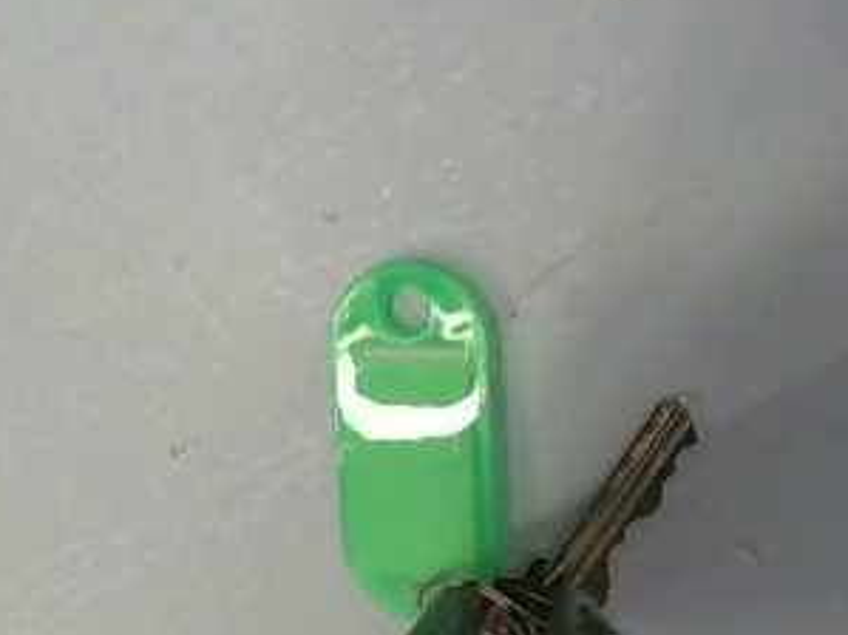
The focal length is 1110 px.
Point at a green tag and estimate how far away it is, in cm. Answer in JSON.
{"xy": [415, 369], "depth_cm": 14.4}
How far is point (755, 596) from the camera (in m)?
0.150
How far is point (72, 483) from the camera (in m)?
0.161
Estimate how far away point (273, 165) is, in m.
0.142
